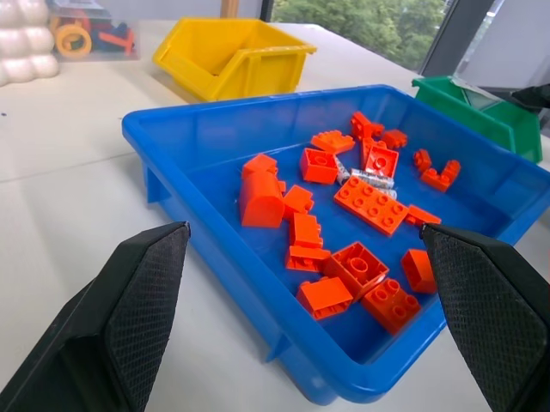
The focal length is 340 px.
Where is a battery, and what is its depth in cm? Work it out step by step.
Location: (381, 182)
Edge pixels: (350, 174), (393, 185)
Apparent span = sqrt((393 - 350)^2 + (185 - 174)^2) = 44 px
Real span: about 4.4 cm
Distance from the camera = focal length * real span / apparent span = 340 * 4.4 / 44 = 34.0 cm
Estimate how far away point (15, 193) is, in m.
0.247
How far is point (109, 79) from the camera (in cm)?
41.6
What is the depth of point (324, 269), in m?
0.240
